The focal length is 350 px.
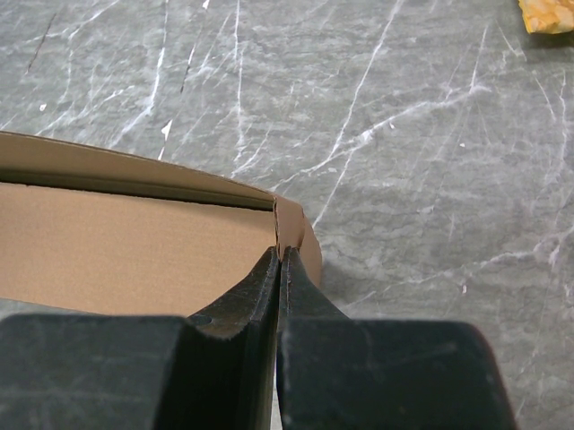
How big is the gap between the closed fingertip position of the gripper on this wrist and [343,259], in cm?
21.0

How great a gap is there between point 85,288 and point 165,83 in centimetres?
33.6

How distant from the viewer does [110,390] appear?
30 mm

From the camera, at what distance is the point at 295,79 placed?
1.386 ft

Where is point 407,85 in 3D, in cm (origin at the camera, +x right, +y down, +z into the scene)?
(13.2, -14.8, 40.5)

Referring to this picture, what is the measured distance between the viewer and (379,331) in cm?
3.3

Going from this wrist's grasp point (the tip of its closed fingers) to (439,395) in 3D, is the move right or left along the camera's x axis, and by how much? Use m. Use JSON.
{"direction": "right", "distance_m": 0.018}

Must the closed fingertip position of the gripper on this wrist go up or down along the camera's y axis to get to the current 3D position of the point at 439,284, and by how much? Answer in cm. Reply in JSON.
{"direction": "down", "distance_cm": 4.9}

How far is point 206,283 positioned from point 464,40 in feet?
1.390

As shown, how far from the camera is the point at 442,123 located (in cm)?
38.6

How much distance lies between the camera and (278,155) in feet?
1.289

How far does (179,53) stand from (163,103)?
0.077m

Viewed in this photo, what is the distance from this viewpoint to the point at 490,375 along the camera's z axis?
0.031 meters

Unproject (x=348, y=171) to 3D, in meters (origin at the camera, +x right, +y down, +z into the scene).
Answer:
(0.059, -0.045, 0.379)

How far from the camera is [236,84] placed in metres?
0.429

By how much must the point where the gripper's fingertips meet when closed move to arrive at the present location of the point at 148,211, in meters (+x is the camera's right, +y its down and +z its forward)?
(-0.065, -0.019, 0.022)

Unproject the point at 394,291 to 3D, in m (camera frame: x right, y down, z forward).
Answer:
(0.096, 0.075, 0.336)

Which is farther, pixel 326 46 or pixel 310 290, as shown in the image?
pixel 326 46

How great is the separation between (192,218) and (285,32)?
36.4cm

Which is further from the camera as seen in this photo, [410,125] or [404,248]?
[410,125]

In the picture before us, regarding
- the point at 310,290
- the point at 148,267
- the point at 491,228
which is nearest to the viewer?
the point at 310,290

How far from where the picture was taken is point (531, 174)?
358 mm

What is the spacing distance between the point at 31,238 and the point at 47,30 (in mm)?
461

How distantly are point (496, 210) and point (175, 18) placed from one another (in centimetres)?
46.4

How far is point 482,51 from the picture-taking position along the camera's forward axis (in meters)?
0.409

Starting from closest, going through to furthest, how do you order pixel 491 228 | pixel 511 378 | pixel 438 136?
pixel 511 378 < pixel 491 228 < pixel 438 136

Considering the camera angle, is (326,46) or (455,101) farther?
(326,46)
